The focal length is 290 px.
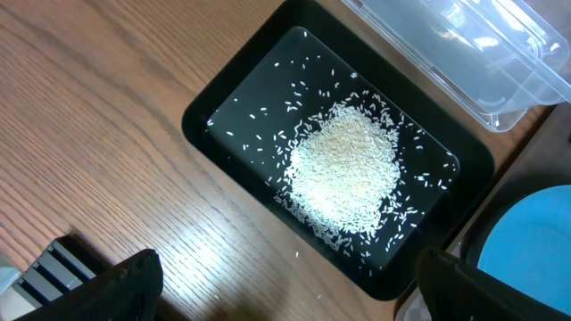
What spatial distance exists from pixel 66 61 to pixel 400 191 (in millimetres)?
386

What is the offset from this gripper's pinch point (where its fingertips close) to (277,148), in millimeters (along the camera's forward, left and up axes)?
(215, 10, 47)

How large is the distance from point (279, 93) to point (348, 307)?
241 millimetres

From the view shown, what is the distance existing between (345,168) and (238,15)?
0.206 m

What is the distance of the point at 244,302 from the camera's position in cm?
30.3

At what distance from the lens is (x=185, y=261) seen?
0.302 meters

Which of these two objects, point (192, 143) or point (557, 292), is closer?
point (192, 143)

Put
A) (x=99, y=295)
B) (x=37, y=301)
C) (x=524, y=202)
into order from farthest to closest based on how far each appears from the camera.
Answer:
(x=524, y=202) → (x=37, y=301) → (x=99, y=295)

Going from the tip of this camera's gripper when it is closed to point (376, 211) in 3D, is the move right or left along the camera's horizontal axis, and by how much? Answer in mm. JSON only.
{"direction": "right", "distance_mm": 96}

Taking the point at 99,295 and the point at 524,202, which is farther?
the point at 524,202

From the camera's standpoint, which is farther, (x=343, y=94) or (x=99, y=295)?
(x=343, y=94)

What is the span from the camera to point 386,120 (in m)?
0.318

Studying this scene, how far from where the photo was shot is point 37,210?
0.978ft

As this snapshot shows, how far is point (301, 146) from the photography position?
1.022ft

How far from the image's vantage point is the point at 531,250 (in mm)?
316

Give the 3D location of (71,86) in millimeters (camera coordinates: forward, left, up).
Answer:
(307, 232, 80)

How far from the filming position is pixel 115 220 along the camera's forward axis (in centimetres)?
30.1

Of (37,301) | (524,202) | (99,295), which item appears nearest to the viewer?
(99,295)

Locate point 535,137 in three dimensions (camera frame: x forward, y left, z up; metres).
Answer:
(0.326, -0.282, 0.027)

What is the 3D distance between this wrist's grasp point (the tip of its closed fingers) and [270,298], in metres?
0.237

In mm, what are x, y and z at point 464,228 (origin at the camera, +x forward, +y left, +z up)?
(314, -193, -74)

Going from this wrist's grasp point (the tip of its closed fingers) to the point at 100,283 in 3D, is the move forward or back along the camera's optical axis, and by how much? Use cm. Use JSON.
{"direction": "back", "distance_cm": 2.8}

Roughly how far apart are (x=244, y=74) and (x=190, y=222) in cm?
16.6

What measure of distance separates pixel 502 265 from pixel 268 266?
25.6 cm

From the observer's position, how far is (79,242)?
29.8 centimetres

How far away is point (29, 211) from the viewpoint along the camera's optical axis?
29.8 cm

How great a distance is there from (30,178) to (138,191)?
11.3cm
